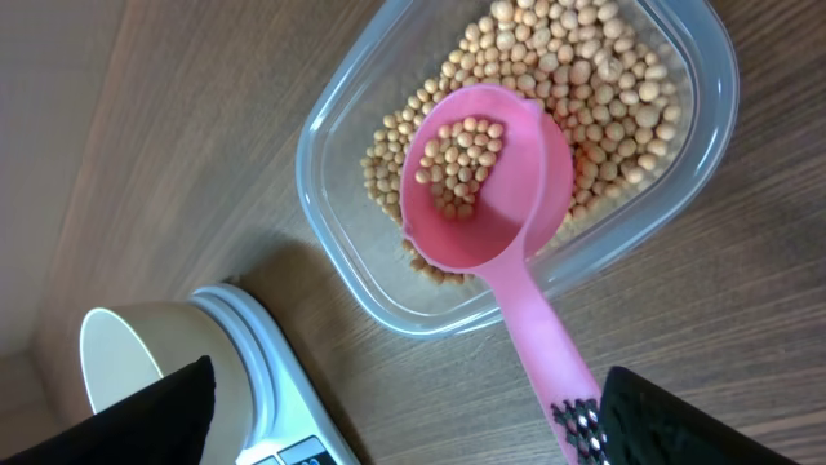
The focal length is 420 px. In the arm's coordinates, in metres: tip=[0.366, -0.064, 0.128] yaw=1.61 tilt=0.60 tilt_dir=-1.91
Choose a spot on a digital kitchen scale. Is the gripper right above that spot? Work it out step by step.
Digital kitchen scale: at (293, 438)
Where the gripper would land: (502, 300)
Gap right in the image: about -0.191 m
Gap up in the image: about -0.184 m
Image right, in the arm's axes = (cos(yaw), sin(yaw)) = (cos(1.61), sin(1.61)) = (-0.039, 0.999)
Image up, in the arm's axes = (-sin(yaw), cos(yaw)) = (-0.999, -0.039)
Move = gap right * image right + gap up * image up = -0.191 * (-0.039, 0.999) + (-0.184) * (-0.999, -0.039) = (0.191, -0.184) m
Target = tip + move = (0.366, -0.064) + (0.191, -0.184) = (0.557, -0.248) m
Distance to move = sqrt(0.191^2 + (-0.184)^2) = 0.265 m
Lined up (within 0.02 m)? 0.265 >= 0.02, so no
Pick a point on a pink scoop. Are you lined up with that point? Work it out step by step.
Pink scoop: at (483, 246)
Where the gripper would land: (502, 300)
Gap right in the image: about -0.023 m
Gap up in the image: about 0.009 m
Image right, in the arm's axes = (cos(yaw), sin(yaw)) = (cos(1.61), sin(1.61)) = (-0.039, 0.999)
Image up, in the arm's axes = (-sin(yaw), cos(yaw)) = (-0.999, -0.039)
Move = gap right * image right + gap up * image up = -0.023 * (-0.039, 0.999) + 0.009 * (-0.999, -0.039) = (-0.008, -0.023) m
Target = tip + move = (0.366, -0.064) + (-0.008, -0.023) = (0.358, -0.087) m
Distance to move = sqrt((-0.008)^2 + (-0.023)^2) = 0.024 m
Lined up (within 0.02 m)? 0.024 >= 0.02, so no
